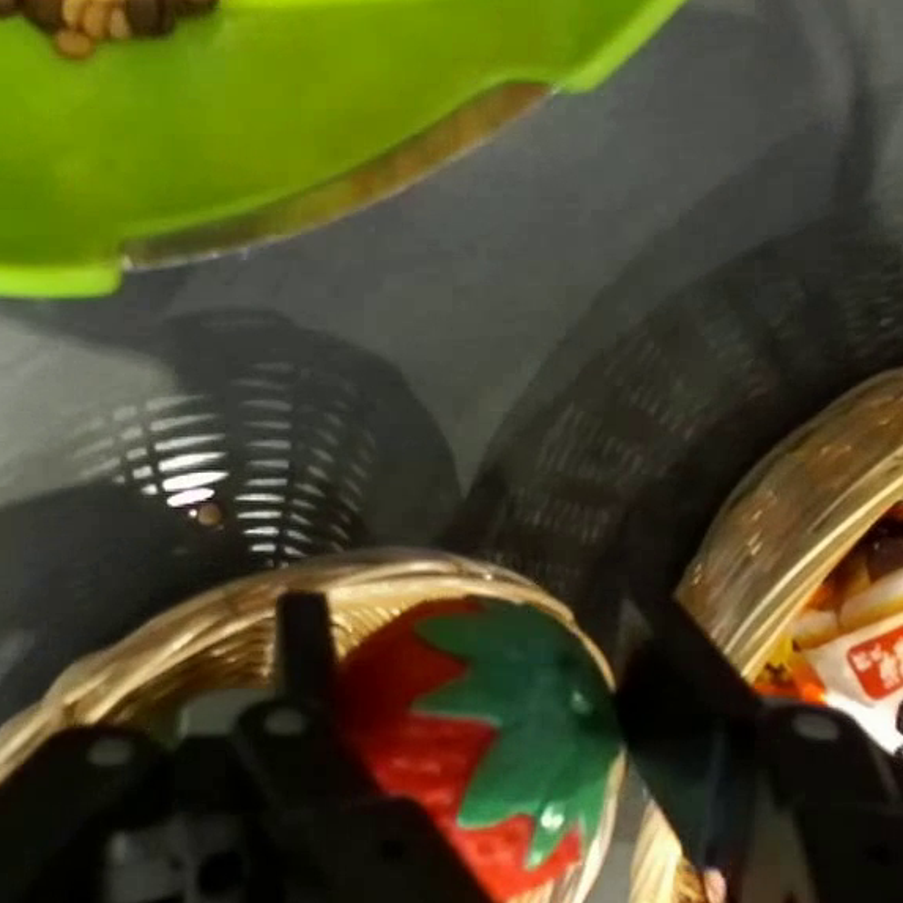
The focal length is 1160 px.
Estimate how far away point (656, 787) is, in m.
0.154
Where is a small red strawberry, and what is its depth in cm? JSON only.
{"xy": [475, 702], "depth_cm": 15.4}
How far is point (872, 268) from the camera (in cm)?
29.4
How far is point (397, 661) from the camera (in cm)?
15.9
